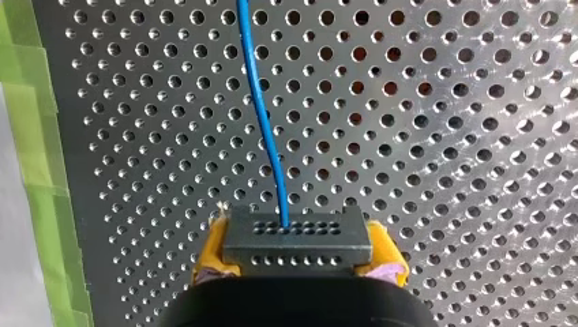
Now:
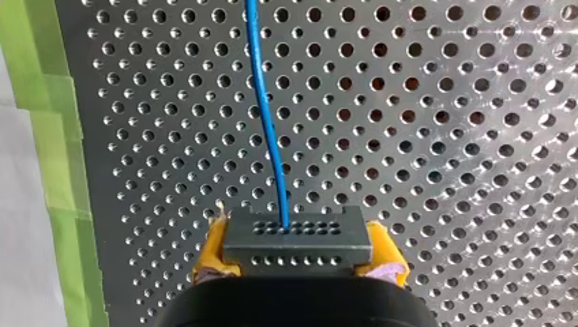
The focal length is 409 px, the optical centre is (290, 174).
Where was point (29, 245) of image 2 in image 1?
[7, 223]
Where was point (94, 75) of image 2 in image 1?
[67, 45]
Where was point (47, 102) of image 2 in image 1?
[18, 74]
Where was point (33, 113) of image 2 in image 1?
[5, 86]
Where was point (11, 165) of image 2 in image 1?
out of view
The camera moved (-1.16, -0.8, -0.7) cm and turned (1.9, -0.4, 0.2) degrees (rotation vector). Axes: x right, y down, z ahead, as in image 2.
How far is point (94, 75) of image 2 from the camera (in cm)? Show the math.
In image 1: (67, 45)
Lens distortion: small
With the camera's turn undone = (67, 45) rotated by (-1.9, 0.4, -0.2) degrees = (72, 61)
Shift in x = 72 - 94 = -22 px
Pixels from centre = 72 - 290 = -218 px
Depth = (focal length * move right - pixels from centre * move ahead) / shift = (409 * (-1.16) - (-218) * (-0.7)) / (-22) = (-474.44 - 152.6) / (-22) = -627.04 / (-22) = 28.5 cm
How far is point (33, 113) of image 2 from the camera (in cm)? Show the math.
In image 1: (5, 86)
Lens distortion: small
With the camera's turn undone = (5, 86) rotated by (-1.9, 0.4, -0.2) degrees = (11, 101)
Shift in x = 11 - 33 = -22 px
Pixels from centre = 11 - 290 = -279 px
Depth = (focal length * move right - pixels from centre * move ahead) / shift = (409 * (-1.16) - (-279) * (-0.7)) / (-22) = (-474.44 - 195.3) / (-22) = -669.74 / (-22) = 30.4 cm
